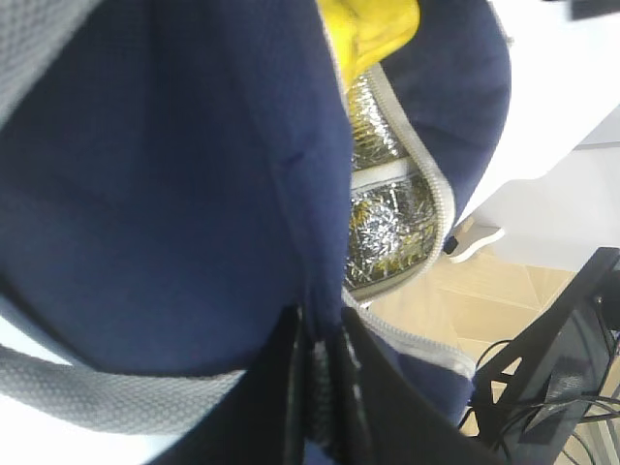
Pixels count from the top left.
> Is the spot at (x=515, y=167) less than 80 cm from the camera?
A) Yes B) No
A
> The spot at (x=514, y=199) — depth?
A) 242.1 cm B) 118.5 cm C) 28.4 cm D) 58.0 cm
B
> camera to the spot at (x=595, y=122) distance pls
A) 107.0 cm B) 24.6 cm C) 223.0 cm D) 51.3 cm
D
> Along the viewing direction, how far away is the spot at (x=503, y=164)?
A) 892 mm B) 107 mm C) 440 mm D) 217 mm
C
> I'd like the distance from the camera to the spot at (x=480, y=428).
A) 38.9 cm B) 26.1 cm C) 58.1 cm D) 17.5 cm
C
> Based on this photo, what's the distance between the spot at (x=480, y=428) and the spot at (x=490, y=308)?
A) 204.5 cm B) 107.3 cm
B
